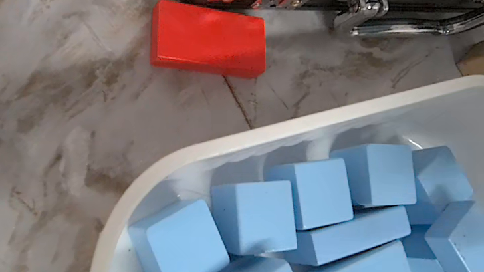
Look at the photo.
Would a 2cm slot accommodate the red block at (x=210, y=41) widthwise? (Y/N) Answer: N
How long is the red block at (x=210, y=41) please? Answer: Approximately 6.2cm
